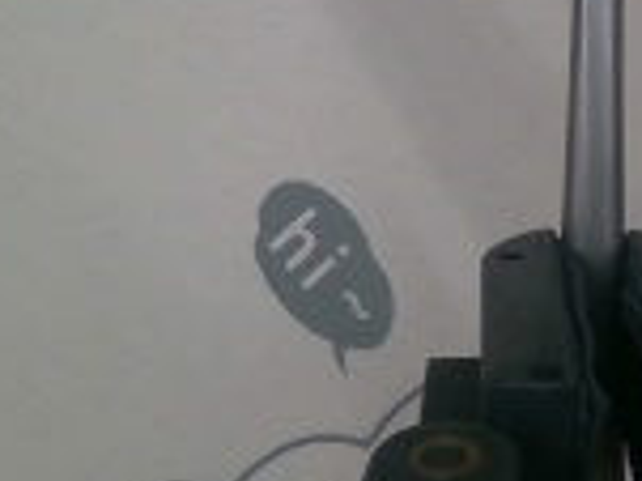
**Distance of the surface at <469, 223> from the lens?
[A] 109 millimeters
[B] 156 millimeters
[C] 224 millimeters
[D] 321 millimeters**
[B] 156 millimeters

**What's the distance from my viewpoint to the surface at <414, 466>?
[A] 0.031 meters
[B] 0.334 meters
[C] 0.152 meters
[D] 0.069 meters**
[D] 0.069 meters

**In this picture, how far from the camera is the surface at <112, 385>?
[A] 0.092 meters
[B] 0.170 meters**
[B] 0.170 meters

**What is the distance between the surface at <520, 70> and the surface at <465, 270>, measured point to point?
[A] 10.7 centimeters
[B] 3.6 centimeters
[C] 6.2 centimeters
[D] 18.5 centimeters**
[B] 3.6 centimeters

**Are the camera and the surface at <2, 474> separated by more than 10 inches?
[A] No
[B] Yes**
[A] No

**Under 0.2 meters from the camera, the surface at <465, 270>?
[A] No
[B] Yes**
[B] Yes

